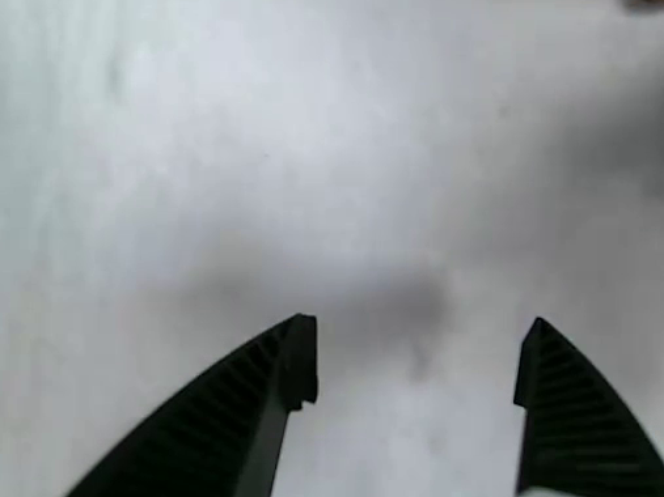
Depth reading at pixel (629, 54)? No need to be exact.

Roughly 161 mm

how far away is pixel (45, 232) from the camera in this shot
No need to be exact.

Roughly 161 mm

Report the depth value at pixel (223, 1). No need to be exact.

Roughly 171 mm

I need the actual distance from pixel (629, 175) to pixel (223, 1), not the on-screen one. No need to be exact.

Roughly 122 mm

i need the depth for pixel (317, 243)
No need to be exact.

Roughly 156 mm

